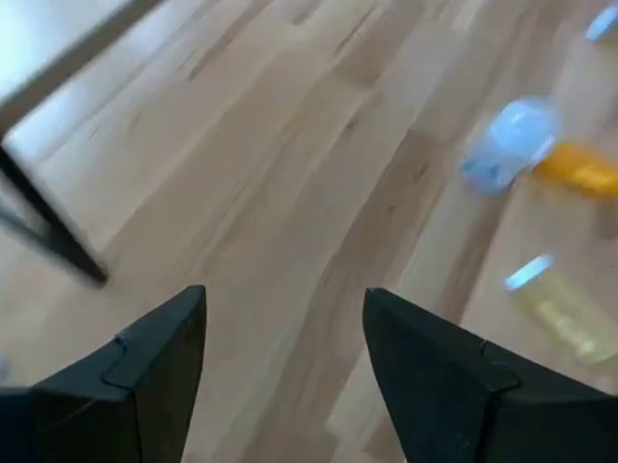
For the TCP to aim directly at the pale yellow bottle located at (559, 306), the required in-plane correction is 18 cm right and 8 cm down.
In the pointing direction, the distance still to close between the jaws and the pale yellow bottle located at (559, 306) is 13 cm.
